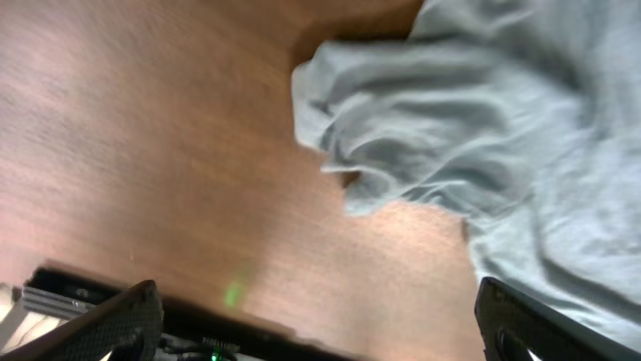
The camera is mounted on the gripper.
### What's the straight distance from pixel (x=583, y=259) over to pixel (x=286, y=140) in cm? Round it.
27

### So how much further back is pixel (x=284, y=325) than pixel (x=16, y=216), then in cm? Round it.
10

### What depth does the camera see pixel (x=583, y=259) at in cm? Round it.
27

### what depth is pixel (x=524, y=140) at
(in cm) Round it.
19

### Let me know the depth of pixel (x=286, y=140). (in cm) Round it.
21

### Need depth of pixel (x=623, y=274) from the camera. (in cm) Round it.
28

### the depth at pixel (x=96, y=83) in cm? Round it.
19

### What's the distance between pixel (x=284, y=325) and pixel (x=524, y=140) in cm? Round it.
31

